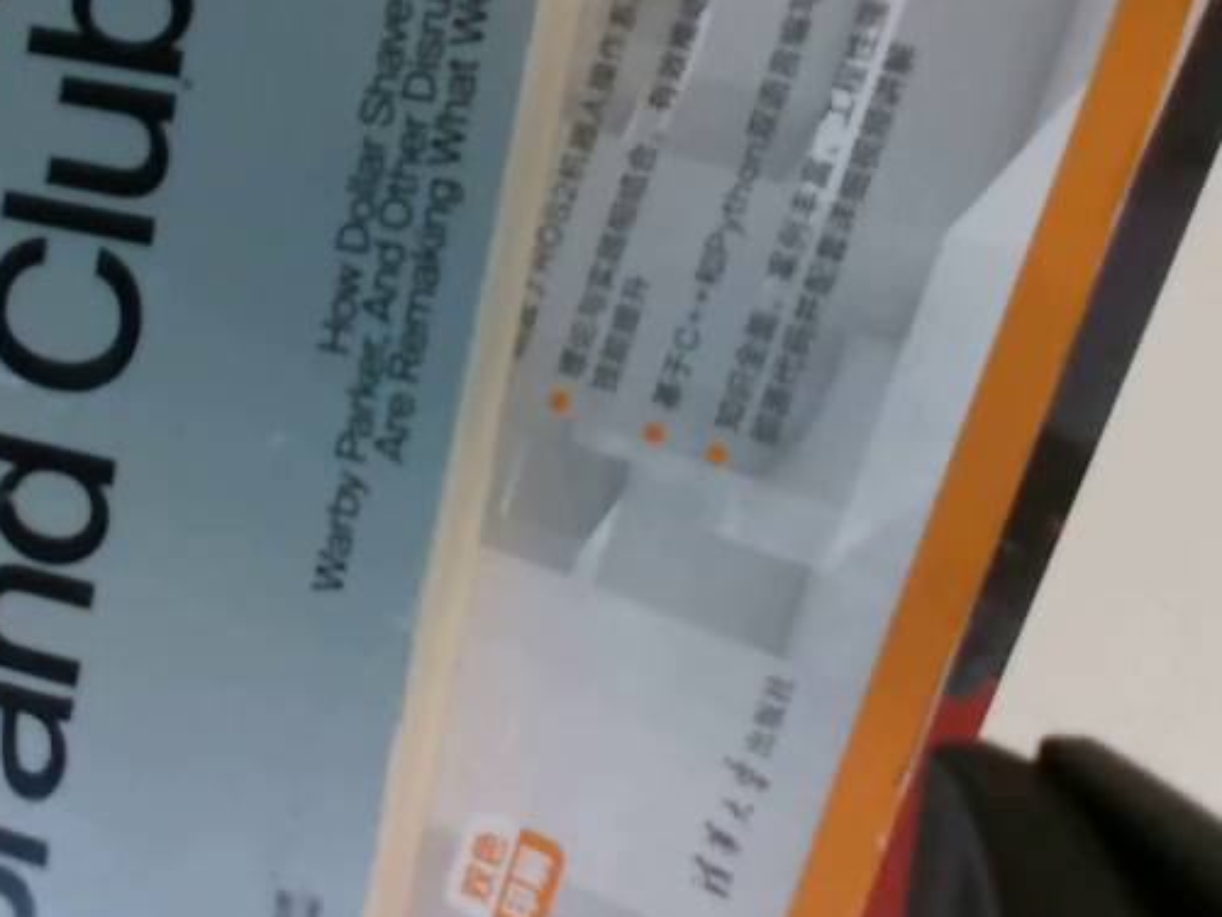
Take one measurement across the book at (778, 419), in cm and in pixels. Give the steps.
Physical size ~ 6.7 cm
Edge pixels: (516, 371), (1022, 464)
Size in the image = sqrt((1022 - 516)**2 + (464 - 371)**2) = 514 px
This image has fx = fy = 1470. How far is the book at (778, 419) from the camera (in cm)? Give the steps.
Distance = focal length * physical size / size in the image = 1470 * 6.7 / 514 = 19.2 cm
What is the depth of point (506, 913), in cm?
20.9
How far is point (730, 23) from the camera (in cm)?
19.9
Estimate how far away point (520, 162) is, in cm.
19.7
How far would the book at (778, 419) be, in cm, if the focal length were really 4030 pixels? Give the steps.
Distance = focal length * physical size / size in the image = 4030 * 6.7 / 514 = 52.5 cm
